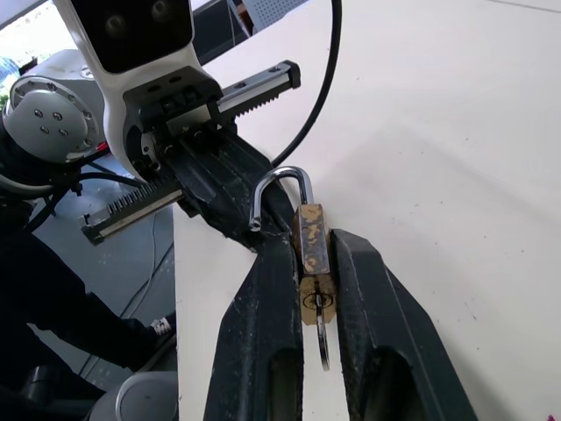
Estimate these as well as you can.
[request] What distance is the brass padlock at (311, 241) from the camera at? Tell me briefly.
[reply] The brass padlock at (311, 241) lies at roughly 8.9 centimeters from the camera.
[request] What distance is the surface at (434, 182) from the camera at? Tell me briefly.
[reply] The surface at (434, 182) lies at roughly 23.1 centimeters from the camera.
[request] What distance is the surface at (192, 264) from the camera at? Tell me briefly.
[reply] The surface at (192, 264) lies at roughly 28.0 centimeters from the camera.
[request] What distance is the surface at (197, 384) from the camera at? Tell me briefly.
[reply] The surface at (197, 384) lies at roughly 21.2 centimeters from the camera.
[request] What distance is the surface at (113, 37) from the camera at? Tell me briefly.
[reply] The surface at (113, 37) lies at roughly 13.2 centimeters from the camera.
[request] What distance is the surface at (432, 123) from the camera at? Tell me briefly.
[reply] The surface at (432, 123) lies at roughly 26.8 centimeters from the camera.
